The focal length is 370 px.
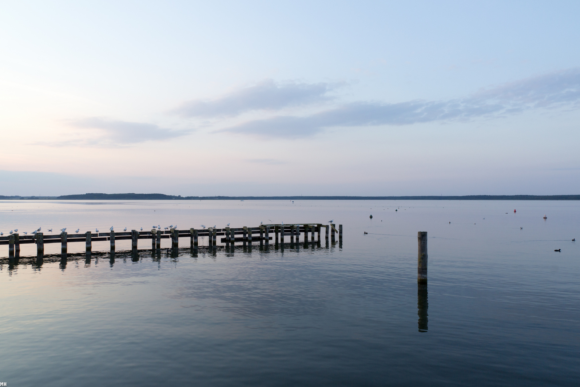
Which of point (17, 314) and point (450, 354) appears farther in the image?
point (17, 314)

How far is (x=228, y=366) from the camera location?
10.5 m

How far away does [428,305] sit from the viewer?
1642 cm

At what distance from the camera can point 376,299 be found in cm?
1734

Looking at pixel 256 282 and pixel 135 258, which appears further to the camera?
pixel 135 258

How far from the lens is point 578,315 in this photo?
1493 cm

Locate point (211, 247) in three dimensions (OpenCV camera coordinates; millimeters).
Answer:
(-7667, 5289, 35898)

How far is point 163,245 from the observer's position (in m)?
38.9

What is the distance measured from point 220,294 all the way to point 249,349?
279 inches

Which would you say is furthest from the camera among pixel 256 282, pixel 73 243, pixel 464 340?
pixel 73 243

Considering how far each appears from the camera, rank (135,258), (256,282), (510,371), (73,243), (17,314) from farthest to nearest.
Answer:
(73,243) > (135,258) > (256,282) > (17,314) > (510,371)

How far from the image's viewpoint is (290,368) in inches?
411

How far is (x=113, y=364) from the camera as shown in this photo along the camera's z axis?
1049cm

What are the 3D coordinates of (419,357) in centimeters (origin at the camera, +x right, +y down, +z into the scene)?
(395, 499, 1122)

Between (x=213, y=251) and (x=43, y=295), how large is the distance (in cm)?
1688

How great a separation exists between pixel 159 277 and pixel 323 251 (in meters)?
16.6

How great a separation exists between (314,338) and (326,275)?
10.8 metres

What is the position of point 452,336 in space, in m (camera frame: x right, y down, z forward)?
(5.64, 4.99, 12.84)

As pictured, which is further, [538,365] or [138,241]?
[138,241]

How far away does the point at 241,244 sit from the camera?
39.7 meters

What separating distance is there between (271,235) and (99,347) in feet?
119

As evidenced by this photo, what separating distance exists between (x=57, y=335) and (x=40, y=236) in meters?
20.1

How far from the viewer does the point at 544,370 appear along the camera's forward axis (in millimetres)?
10332
